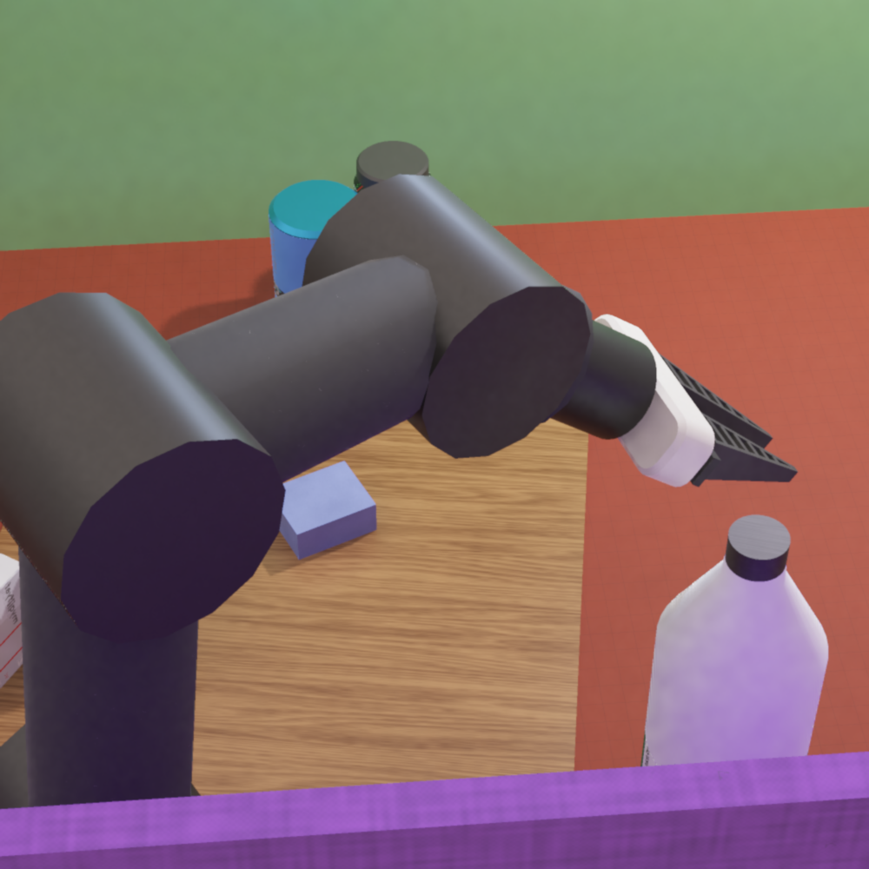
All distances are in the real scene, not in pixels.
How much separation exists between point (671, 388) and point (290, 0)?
0.712m

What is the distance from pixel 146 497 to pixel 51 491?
38 mm

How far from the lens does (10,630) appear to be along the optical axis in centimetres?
122.9

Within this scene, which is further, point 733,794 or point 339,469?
point 339,469

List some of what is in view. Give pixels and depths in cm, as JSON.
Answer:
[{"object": "bottle", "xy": [737, 659], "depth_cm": 93.0}]

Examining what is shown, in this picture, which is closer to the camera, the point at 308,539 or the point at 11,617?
the point at 11,617

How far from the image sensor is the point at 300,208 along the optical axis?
1444 millimetres

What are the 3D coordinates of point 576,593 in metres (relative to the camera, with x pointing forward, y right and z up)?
(1.301, 0.098, -0.110)

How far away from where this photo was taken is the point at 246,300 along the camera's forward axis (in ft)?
5.041

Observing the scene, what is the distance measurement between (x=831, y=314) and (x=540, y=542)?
353 mm

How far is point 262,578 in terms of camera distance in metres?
1.313

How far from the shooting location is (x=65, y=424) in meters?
0.753

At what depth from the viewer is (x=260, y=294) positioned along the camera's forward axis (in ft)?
5.059

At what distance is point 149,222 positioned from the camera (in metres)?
1.757

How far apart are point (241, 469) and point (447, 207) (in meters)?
0.253

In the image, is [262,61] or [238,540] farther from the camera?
[262,61]

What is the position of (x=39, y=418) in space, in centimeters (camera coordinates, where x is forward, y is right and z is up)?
(76.0, -15.9, 0.6)

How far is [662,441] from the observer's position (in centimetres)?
101.7
